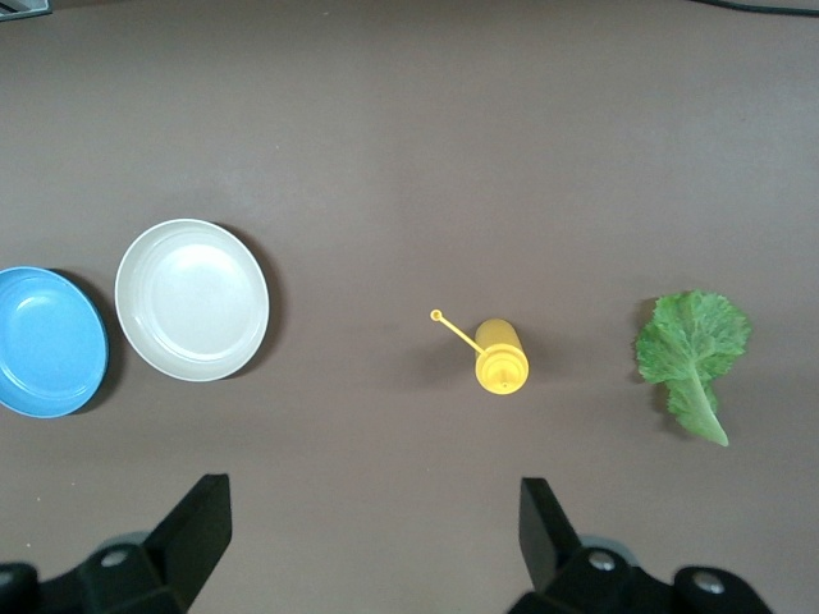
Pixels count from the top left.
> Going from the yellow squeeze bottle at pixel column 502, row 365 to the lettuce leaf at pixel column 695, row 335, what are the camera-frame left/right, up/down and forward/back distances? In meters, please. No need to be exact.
Right 0.23 m, up 0.02 m, forward 0.10 m.
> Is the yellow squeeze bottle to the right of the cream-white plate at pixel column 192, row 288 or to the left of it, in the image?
Right.
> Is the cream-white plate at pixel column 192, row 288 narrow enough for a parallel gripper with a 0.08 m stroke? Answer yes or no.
No.
